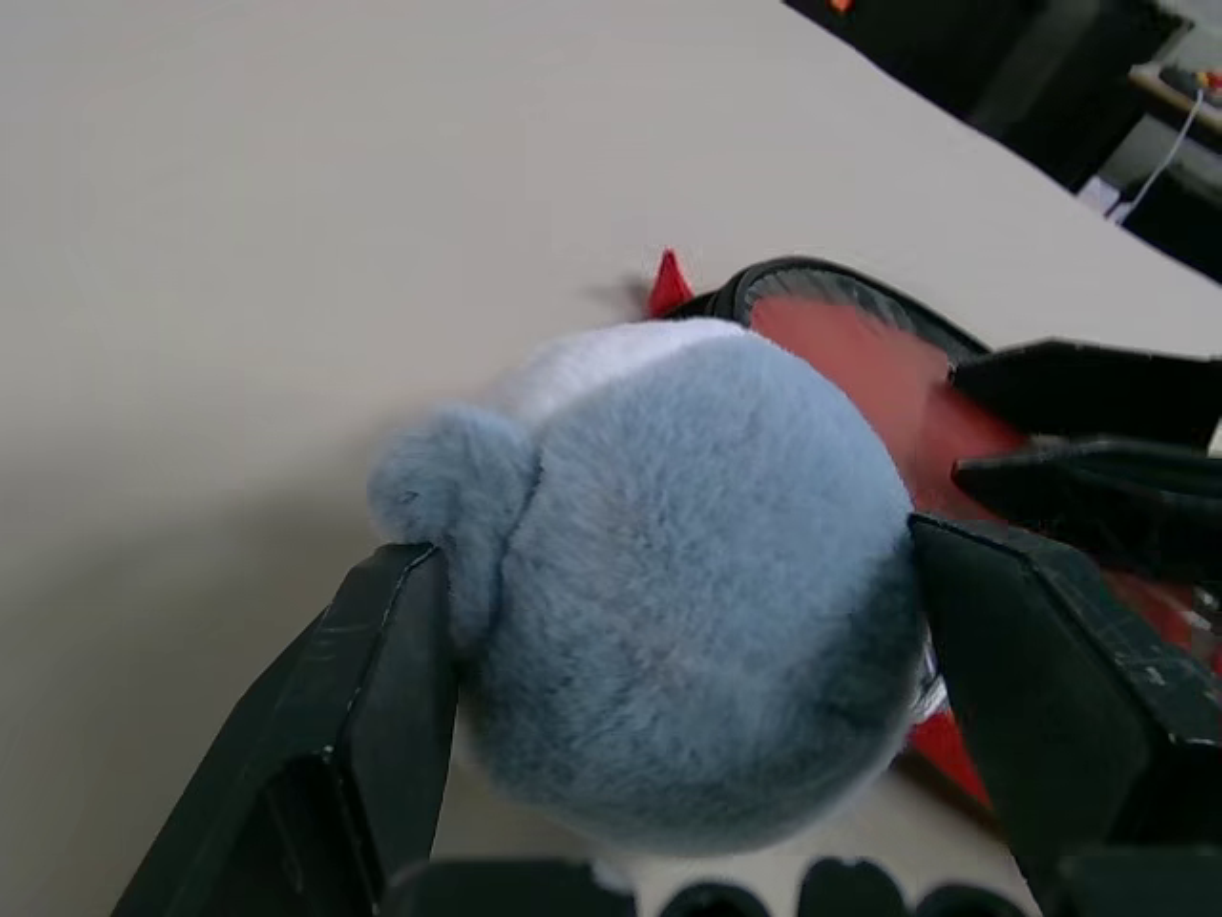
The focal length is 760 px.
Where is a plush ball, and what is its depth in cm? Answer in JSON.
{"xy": [690, 574], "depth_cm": 8.6}
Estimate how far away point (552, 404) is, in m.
0.095
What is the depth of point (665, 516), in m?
0.088
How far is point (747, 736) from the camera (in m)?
0.087
